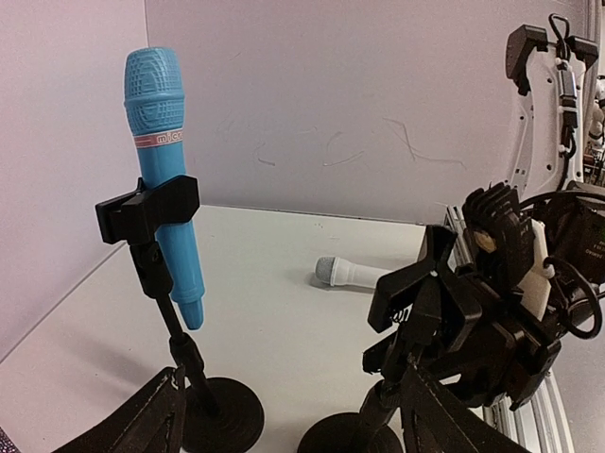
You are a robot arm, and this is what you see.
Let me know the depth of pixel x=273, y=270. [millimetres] 575 mm
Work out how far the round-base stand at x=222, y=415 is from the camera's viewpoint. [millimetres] 312 mm
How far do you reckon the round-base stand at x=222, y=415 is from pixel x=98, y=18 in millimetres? 770 mm
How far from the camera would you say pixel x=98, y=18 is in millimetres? 513 mm
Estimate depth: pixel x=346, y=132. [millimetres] 696 mm
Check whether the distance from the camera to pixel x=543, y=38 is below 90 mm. no
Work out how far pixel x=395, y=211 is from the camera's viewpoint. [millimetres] 752 mm
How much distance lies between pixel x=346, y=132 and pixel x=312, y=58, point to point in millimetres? 181 mm
